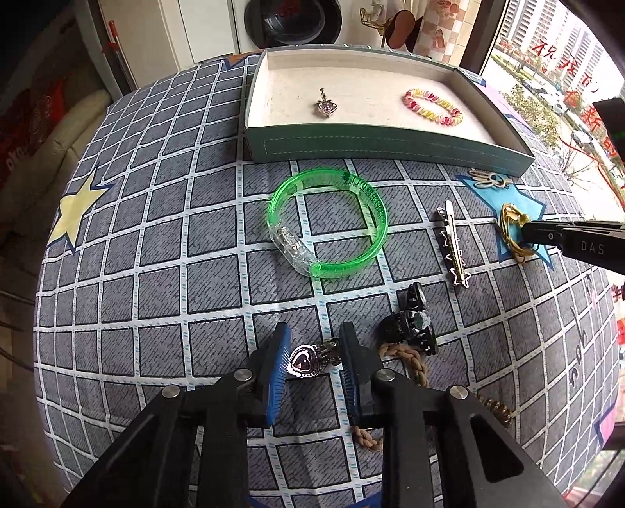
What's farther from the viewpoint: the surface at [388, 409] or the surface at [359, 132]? The surface at [359, 132]
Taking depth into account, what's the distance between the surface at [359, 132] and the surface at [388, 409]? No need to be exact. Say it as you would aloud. One hundred sixty-six millimetres
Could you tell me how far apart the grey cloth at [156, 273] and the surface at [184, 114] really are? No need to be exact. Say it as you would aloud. Two hundred two millimetres
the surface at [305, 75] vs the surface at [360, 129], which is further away The surface at [305, 75]
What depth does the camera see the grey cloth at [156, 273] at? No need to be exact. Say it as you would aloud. One hundred forty-one millimetres
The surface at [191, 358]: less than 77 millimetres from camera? No
